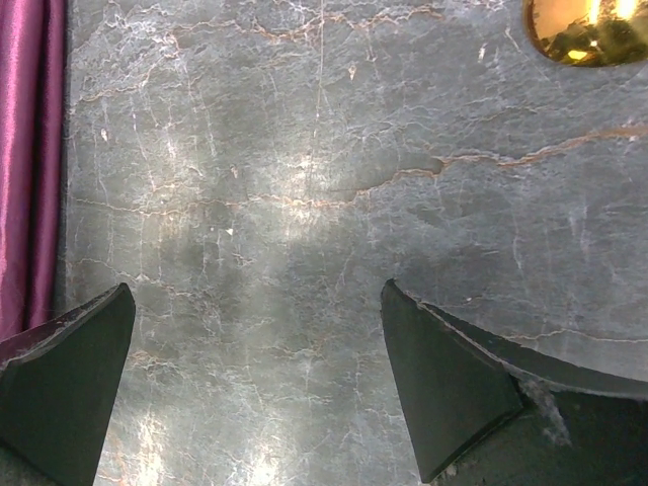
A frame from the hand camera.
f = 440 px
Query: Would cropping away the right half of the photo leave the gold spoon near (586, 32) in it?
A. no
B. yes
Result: A
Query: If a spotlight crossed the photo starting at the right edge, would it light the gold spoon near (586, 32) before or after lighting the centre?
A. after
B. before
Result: B
